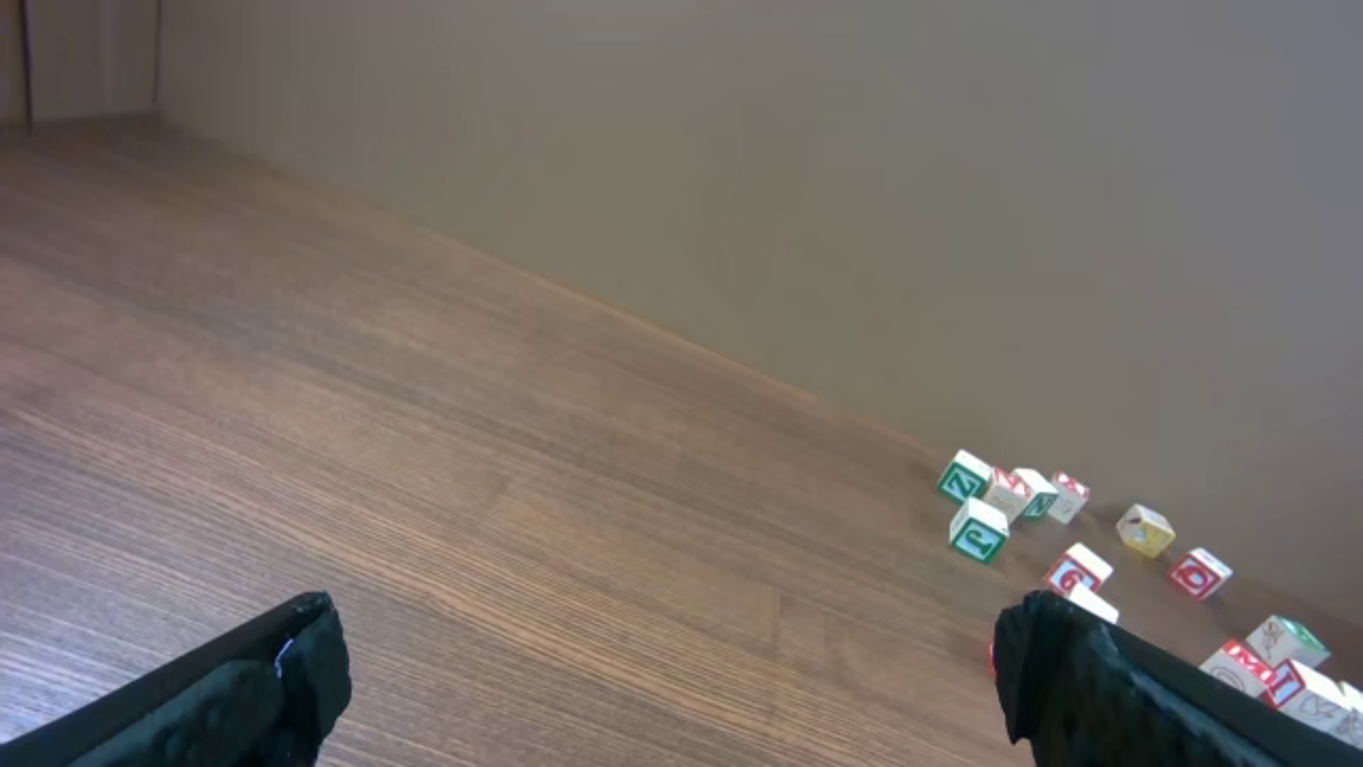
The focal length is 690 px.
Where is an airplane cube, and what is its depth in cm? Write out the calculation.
Pixel: (976, 540)
Edge pixels: (965, 555), (992, 508)
Size in the image = √((992 − 965)² + (555 − 508)²) = 54 px
True size ≈ 3.9 cm
Depth = focal length × true size / size in the image = 690 × 3.9 / 54 = 49.8 cm
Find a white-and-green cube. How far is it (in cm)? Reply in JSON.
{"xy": [963, 482], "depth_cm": 56.3}
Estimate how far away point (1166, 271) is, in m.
0.553
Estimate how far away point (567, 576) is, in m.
0.338
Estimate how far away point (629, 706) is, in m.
0.290
